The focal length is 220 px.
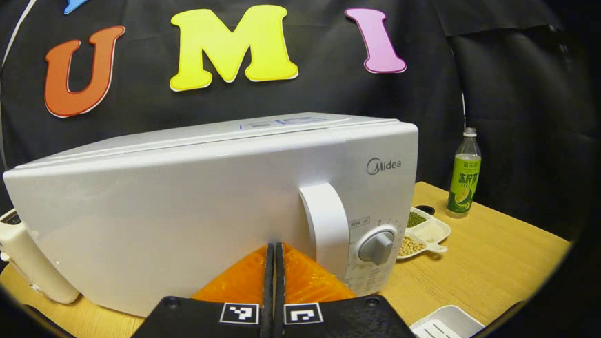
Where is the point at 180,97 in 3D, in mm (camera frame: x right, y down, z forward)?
(-309, -208, 482)

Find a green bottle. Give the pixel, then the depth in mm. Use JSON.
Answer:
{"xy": [464, 183], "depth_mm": 351}

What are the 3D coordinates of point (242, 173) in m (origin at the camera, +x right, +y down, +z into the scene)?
(-0.034, 0.004, 0.127)

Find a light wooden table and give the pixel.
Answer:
(481, 247)

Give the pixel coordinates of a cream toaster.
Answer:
(23, 257)

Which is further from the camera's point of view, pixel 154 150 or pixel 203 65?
pixel 203 65

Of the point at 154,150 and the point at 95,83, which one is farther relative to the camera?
the point at 95,83

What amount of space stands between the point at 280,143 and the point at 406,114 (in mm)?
703

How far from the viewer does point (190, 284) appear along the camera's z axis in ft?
0.468

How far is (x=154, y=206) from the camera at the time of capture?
0.116 meters

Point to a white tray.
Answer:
[446, 330]

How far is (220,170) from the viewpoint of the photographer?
4.80 inches

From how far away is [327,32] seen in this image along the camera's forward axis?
0.564 meters

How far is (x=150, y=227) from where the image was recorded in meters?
0.119

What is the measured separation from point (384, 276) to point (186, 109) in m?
0.575

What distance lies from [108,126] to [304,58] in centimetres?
60.5

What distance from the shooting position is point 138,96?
430 mm

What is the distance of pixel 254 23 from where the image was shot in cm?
49.8

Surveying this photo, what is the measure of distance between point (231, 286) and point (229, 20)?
2.260 ft

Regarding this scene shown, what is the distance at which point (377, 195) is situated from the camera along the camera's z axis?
0.522 feet

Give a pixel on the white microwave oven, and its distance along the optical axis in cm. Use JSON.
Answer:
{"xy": [198, 209], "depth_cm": 12.5}

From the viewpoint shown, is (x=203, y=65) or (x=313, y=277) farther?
(x=203, y=65)
